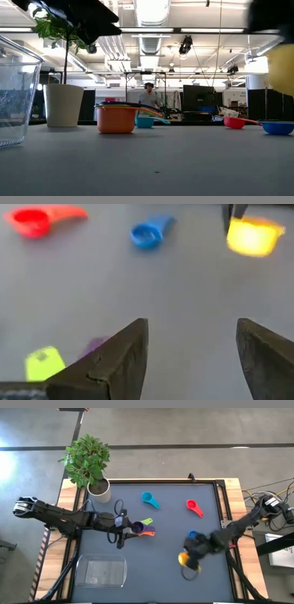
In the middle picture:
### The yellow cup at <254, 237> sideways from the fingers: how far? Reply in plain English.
I need to move sideways to line up with the yellow cup at <254, 237>, and the move is 3.7 inches right.

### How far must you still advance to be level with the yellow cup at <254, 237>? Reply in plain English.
In the pointing direction, the distance still to close between the jaws and the yellow cup at <254, 237> is 8.9 inches.

